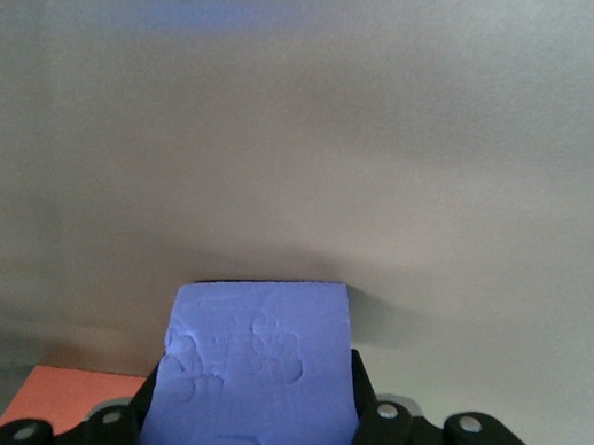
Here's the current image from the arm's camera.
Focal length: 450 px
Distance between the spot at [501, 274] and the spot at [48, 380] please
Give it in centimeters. 19.0
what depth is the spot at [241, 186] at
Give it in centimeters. 13.7
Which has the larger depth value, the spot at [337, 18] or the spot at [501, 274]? spot at [501, 274]
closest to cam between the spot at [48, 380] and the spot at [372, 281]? spot at [372, 281]
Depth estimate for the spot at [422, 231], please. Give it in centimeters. 14.0
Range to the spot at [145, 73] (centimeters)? 11.9
